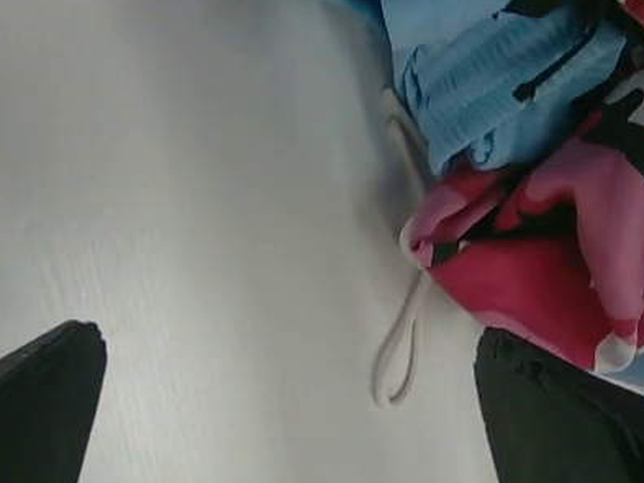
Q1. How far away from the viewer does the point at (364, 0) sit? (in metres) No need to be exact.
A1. 0.31 m from the camera.

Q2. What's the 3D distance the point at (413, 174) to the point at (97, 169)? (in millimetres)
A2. My estimate is 191 mm.

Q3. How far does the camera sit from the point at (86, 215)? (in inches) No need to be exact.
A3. 10 in or so.

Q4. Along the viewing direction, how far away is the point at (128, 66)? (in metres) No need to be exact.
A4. About 0.27 m.

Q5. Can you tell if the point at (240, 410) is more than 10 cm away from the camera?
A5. Yes.

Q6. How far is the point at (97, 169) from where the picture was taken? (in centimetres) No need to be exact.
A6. Looks like 26 cm.

